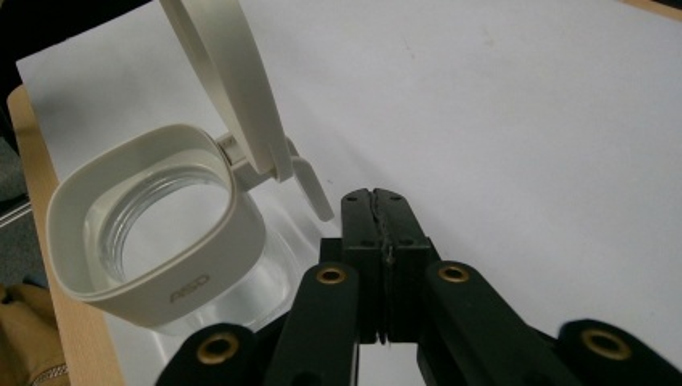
Which sits further from the lens, point x=649, y=137 or point x=650, y=44? Use a full sentence.
Answer:
Comparing how far point x=650, y=44 and point x=649, y=137 are from the camera, the farther is point x=650, y=44.
Say the depth of point x=573, y=60. (in cm) Use a full sentence.
Answer:
The range from the camera to point x=573, y=60 is 29.9 centimeters.
I want to know how far point x=335, y=160 is from the camera. (in cm) Use a full sentence.
Answer:
Point x=335, y=160 has a depth from the camera of 27.0 centimeters.
